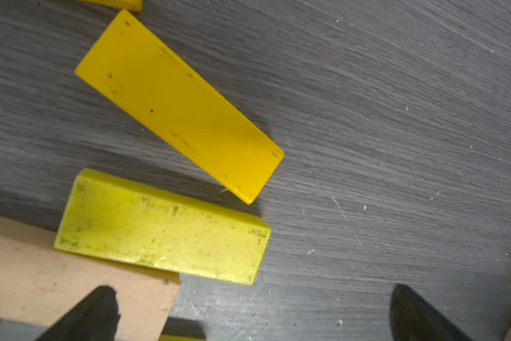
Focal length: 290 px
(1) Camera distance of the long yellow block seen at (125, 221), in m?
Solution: around 0.119 metres
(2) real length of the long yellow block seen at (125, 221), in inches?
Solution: around 3.5 inches
